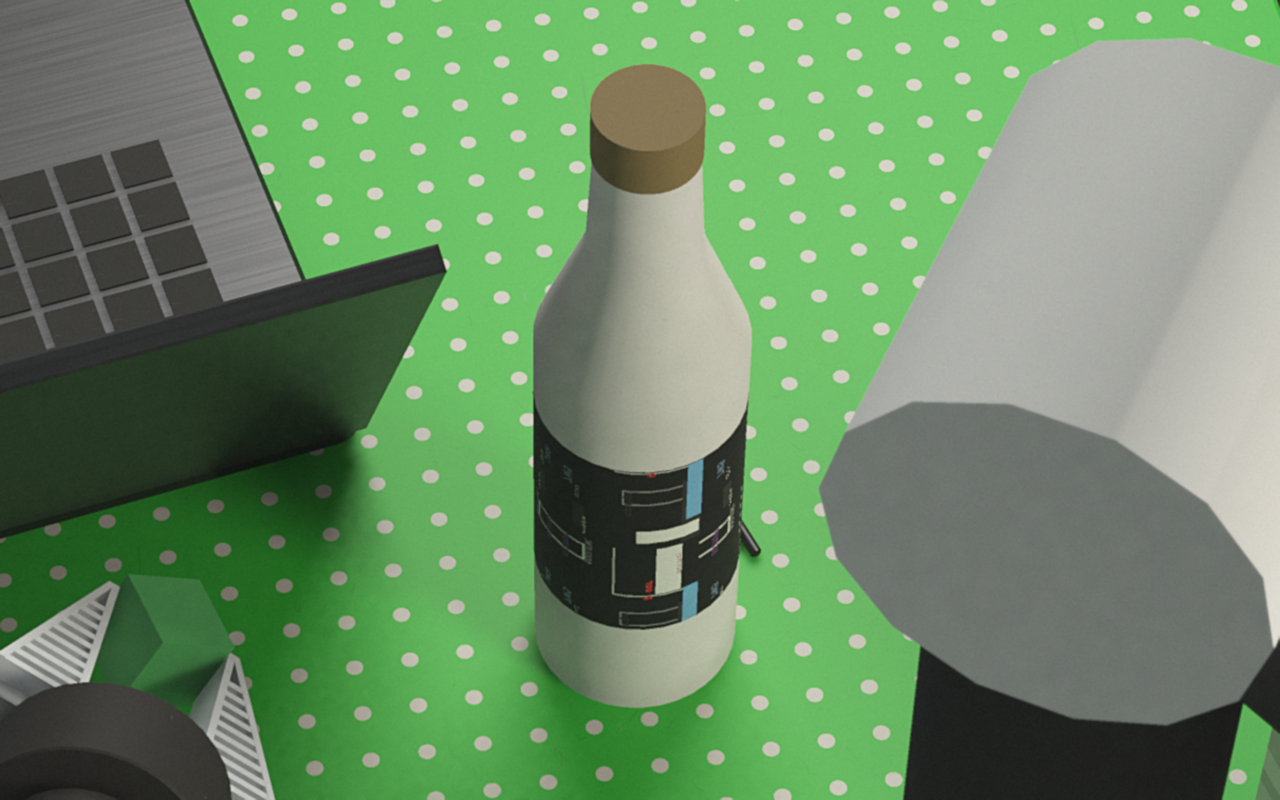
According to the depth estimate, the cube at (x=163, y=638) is 116.3 cm from the camera.
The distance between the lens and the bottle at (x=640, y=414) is 117.1 cm.
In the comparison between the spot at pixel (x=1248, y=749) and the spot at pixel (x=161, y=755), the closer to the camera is the spot at pixel (x=161, y=755).
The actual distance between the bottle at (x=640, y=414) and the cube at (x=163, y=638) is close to 14.1 cm.
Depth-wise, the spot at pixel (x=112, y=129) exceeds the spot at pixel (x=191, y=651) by 23.0 cm.
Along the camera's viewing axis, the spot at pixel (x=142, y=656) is 116.7 cm out.
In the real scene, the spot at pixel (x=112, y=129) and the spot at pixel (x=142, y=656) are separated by 28.3 cm, point to point.
